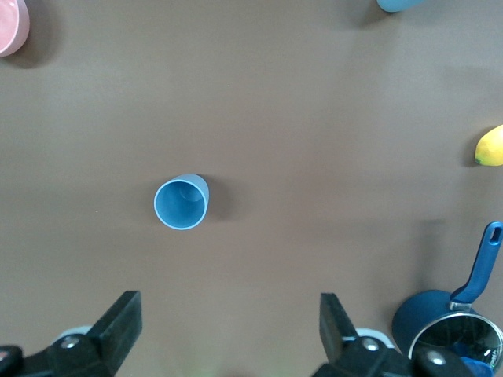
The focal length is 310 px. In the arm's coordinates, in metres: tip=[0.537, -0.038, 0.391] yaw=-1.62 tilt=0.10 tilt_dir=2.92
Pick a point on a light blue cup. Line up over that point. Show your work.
Light blue cup: pixel (182, 199)
Spot straight below the gripper: (248, 176)
Error right in the picture ≈ -0.120 m
Error up in the picture ≈ -0.040 m
Picture right, in the arm's axes = (cos(yaw), sin(yaw)) = (cos(-1.62), sin(-1.62)) = (-0.049, -0.999)
Picture up, in the arm's axes = (-sin(yaw), cos(yaw)) = (0.999, -0.049)
Move = error right × picture right + error up × picture up = -0.120 × (-0.049, -0.999) + (-0.040) × (0.999, -0.049) = (-0.034, 0.122) m
Goal = tip + move = (0.537, -0.038) + (-0.034, 0.122) = (0.503, 0.084) m
Distance to move = √((-0.034)² + 0.122²) = 0.127 m
Lined up to begin with (within 0.02 m)? 0.127 ≥ 0.02, so no
